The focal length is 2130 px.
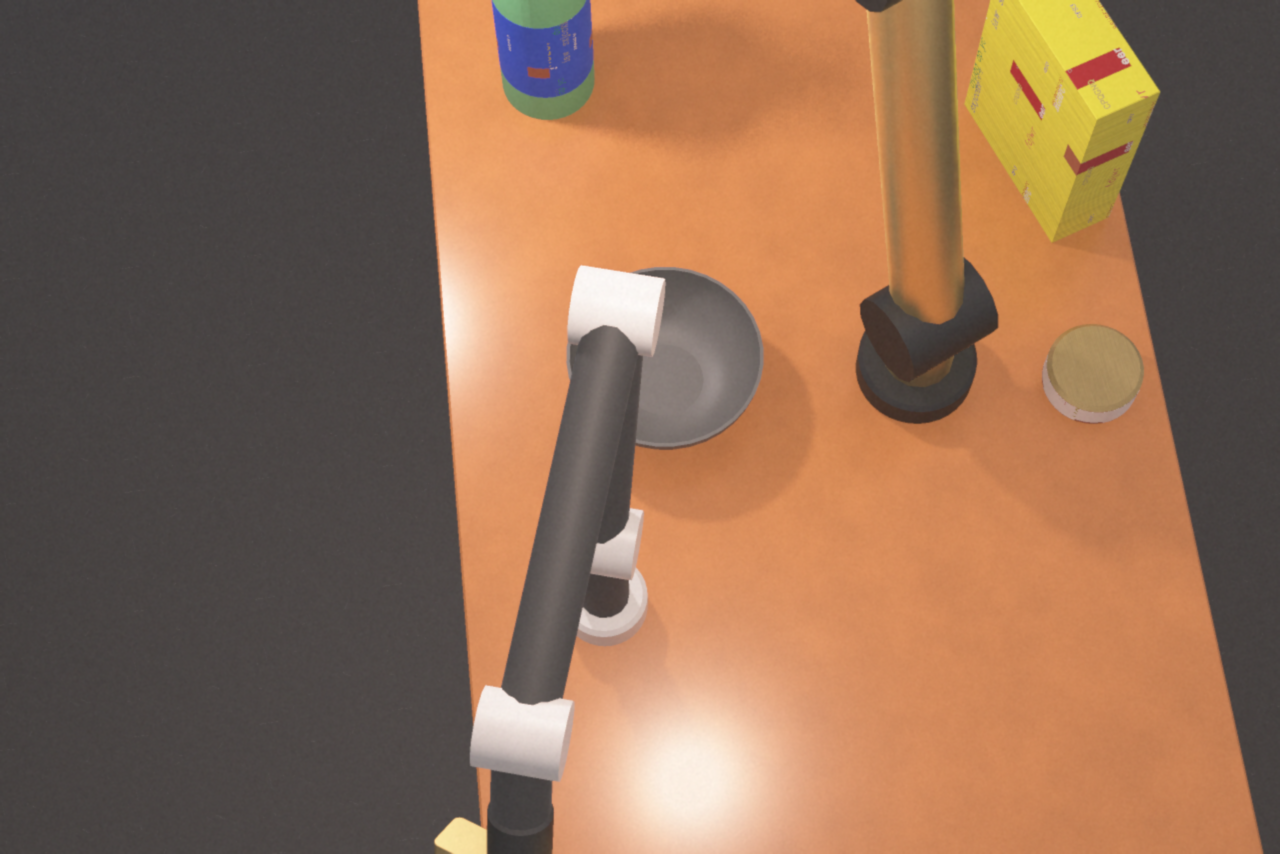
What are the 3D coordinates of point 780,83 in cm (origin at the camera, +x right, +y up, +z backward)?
(13.3, 32.6, -201.5)

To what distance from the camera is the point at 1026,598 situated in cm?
181.7

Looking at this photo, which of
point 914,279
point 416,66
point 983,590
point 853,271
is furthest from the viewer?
point 416,66

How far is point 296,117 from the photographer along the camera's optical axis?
10.143 ft

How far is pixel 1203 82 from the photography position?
3.100m

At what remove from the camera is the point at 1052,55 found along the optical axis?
1773 mm

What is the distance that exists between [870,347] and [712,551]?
0.229 metres

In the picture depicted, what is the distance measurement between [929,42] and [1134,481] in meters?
0.533

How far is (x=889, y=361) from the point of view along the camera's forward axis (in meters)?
1.806

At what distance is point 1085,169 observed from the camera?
5.997 ft

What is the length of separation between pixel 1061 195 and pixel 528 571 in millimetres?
697

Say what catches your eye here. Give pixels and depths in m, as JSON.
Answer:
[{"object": "can", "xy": [1092, 373], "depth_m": 1.859}]

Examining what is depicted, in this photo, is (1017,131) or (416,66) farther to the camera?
(416,66)

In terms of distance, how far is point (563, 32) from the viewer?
6.149ft

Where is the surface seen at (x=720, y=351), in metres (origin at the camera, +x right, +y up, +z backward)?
(0.072, 0.067, -1.897)

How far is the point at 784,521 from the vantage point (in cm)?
184.6

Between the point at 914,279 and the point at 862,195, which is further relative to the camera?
the point at 862,195

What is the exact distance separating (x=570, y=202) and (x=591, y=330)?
517 millimetres
